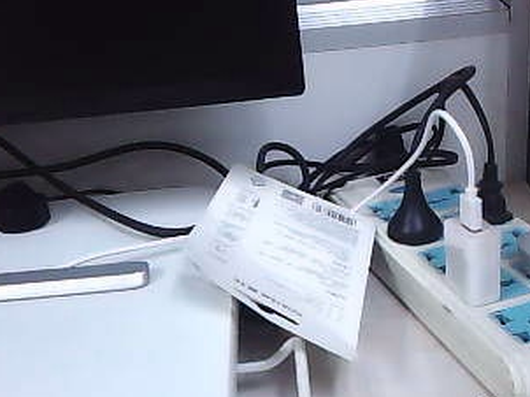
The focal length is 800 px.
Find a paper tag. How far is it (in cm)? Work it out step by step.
Pixel: (288, 260)
Edge pixels: (200, 221), (364, 291)
Span in the image = √((364 − 200)² + (291 − 221)²) = 178 px
True span ≈ 10.3 cm
Depth = focal length × true span ÷ span in the image = 800 × 10.3 ÷ 178 = 46.3 cm
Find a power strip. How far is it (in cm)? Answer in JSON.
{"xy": [525, 304], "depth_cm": 42.9}
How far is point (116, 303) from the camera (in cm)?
42.8
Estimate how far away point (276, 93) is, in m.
0.447
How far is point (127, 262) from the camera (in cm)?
45.8
